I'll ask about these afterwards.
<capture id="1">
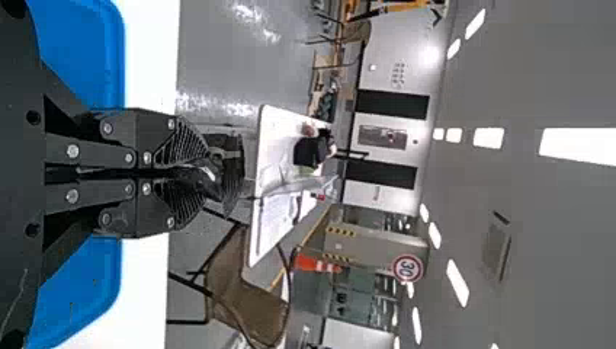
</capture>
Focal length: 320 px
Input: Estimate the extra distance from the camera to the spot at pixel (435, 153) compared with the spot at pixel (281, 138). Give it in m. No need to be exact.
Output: 7.1 m
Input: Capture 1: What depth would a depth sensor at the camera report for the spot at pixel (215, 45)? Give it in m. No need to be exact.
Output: 2.1 m
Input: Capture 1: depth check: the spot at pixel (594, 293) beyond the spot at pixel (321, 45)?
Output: no
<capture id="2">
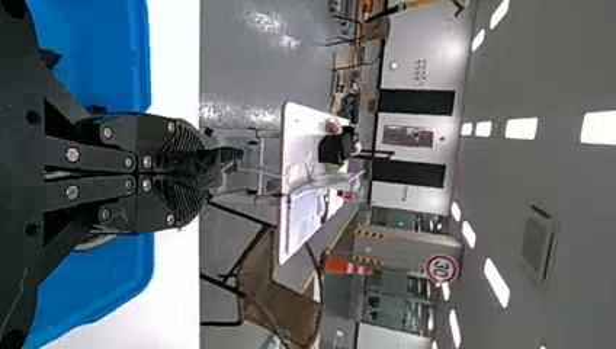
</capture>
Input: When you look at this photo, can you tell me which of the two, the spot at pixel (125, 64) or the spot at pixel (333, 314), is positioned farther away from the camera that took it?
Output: the spot at pixel (333, 314)
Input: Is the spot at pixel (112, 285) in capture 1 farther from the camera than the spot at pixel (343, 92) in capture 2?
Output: no
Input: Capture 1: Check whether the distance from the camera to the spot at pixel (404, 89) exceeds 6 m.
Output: yes
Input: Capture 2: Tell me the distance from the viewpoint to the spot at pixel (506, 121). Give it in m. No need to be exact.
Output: 5.1 m
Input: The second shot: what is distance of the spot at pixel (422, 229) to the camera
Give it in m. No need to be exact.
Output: 9.2 m
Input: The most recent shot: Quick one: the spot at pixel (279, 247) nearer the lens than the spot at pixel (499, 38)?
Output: yes
